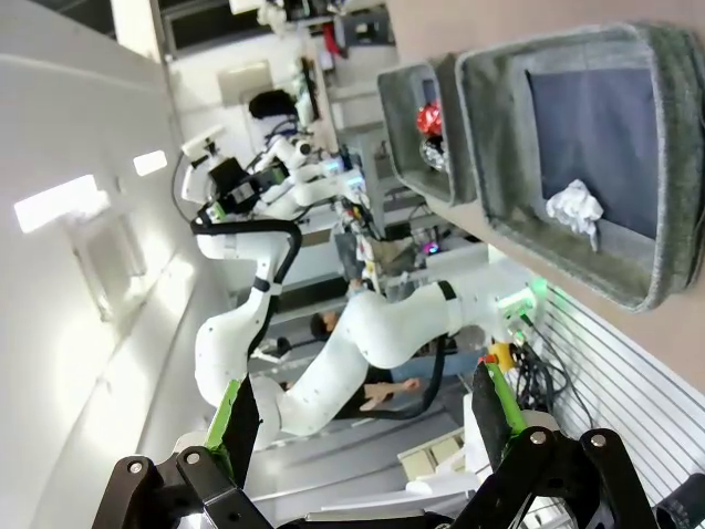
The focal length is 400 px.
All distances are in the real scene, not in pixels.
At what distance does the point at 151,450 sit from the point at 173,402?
683 millimetres

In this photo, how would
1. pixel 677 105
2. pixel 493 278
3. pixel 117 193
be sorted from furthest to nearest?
pixel 117 193
pixel 493 278
pixel 677 105

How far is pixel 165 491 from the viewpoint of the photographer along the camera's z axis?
84 mm

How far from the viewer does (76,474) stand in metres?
1.565

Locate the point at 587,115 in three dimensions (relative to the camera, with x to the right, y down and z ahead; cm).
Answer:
(23.8, -15.3, 34.5)

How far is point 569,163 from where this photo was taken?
400mm

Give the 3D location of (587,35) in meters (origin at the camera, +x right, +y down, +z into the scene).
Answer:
(0.183, -0.180, 0.243)

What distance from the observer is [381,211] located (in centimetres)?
217.5

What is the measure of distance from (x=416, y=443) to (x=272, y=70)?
18.300 ft

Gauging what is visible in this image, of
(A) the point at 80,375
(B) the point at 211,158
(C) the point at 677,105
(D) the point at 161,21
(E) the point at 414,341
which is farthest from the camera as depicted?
(D) the point at 161,21

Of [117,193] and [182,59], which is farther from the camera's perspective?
[182,59]

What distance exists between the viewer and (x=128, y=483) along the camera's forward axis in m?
0.080

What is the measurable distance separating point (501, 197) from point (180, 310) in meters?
3.992

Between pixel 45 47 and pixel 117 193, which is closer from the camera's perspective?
pixel 45 47

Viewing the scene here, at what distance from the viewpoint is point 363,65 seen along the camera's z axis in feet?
15.556

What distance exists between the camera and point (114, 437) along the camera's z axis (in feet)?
6.748

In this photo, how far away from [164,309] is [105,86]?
225.0 centimetres

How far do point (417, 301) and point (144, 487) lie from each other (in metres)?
0.743

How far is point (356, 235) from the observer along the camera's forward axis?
2473 millimetres

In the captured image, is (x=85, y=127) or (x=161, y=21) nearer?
(x=85, y=127)

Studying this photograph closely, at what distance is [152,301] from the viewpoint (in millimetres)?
3286

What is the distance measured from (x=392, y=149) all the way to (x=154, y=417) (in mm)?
2880

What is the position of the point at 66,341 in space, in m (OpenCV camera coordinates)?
(-1.629, 0.429, 1.878)
